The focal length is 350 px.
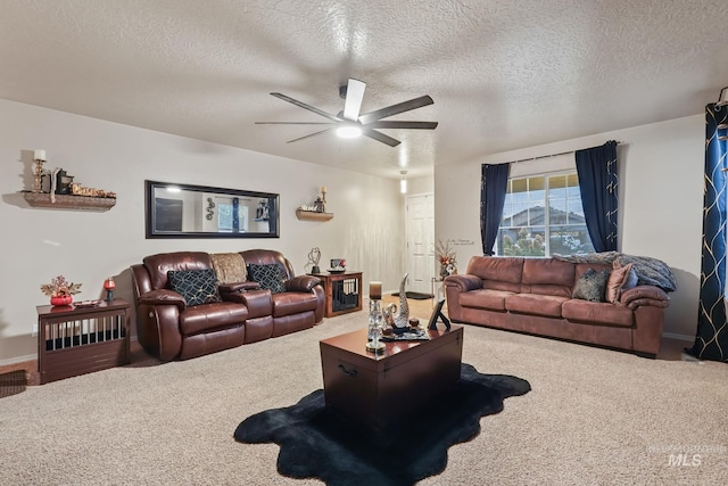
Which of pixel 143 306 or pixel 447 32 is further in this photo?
pixel 143 306

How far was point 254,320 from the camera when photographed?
4043mm

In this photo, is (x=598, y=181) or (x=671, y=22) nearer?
(x=671, y=22)

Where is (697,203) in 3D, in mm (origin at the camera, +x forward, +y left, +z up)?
(3994, -3826, 456)

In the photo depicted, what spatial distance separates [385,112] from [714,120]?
347 cm

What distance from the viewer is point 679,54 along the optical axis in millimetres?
2623

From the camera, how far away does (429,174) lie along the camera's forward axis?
744 centimetres

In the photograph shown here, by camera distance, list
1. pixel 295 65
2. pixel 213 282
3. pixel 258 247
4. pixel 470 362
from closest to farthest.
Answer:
pixel 295 65 → pixel 470 362 → pixel 213 282 → pixel 258 247

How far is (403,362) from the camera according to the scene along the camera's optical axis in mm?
2219

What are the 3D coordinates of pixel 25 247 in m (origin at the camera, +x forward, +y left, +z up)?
(3.54, 3.44, -0.05)

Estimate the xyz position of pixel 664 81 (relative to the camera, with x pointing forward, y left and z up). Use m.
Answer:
(3.10, -2.67, 1.43)

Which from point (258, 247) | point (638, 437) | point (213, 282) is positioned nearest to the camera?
point (638, 437)

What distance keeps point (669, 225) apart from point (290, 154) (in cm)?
516

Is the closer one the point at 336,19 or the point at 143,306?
the point at 336,19

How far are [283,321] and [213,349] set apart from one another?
0.90 meters

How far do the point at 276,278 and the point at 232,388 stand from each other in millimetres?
2156

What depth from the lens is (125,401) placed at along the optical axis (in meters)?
2.60

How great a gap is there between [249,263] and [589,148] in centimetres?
490

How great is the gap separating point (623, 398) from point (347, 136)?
304 cm

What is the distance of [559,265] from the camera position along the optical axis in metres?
4.59

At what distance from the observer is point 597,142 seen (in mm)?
4676

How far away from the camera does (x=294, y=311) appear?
4.44 m

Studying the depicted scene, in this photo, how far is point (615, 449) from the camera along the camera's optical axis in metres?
1.93
